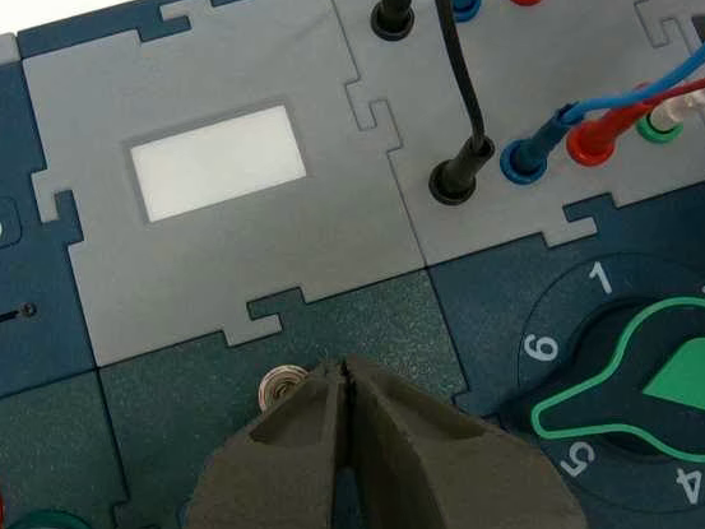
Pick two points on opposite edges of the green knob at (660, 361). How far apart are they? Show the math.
Actual size ≈ 3.7 cm
Edge pixels: (648, 442), (671, 298)
Apparent size = √((671 − 648)² + (442 − 298)²) = 146 px
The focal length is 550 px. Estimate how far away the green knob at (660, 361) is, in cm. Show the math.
Distance = focal length × actual size ÷ apparent size = 550 × 3.7 ÷ 146 = 13.9 cm
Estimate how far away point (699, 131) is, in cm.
17.0
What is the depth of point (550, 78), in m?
0.172
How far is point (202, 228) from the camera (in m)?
0.163
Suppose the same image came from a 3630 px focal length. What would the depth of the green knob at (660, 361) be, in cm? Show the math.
Distance = focal length × actual size ÷ apparent size = 3630 × 3.7 ÷ 146 = 92.0 cm
